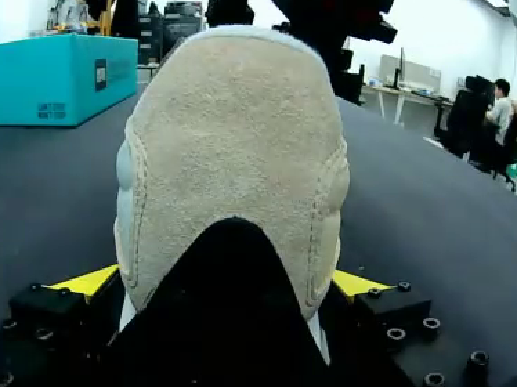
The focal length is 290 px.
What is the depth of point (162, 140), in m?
0.074
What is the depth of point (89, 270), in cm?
14.2
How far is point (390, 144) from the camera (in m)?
0.439
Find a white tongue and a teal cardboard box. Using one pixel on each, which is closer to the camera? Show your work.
White tongue: at (234, 126), depth: about 7.3 cm
Teal cardboard box: at (50, 80), depth: about 36.7 cm
Compare the depths: 7.3 < 36.7
Closer: white tongue
